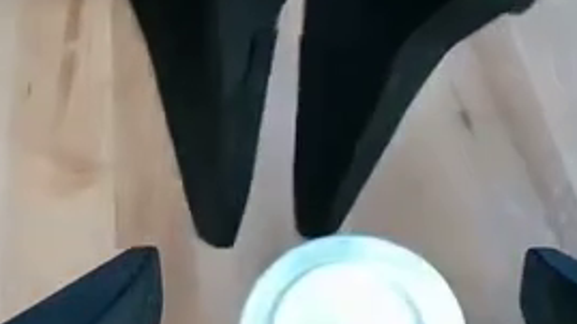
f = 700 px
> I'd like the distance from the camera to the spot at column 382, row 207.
26.9 centimeters
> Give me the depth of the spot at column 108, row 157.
28.6 centimeters
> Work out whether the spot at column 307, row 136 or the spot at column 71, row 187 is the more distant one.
The spot at column 71, row 187
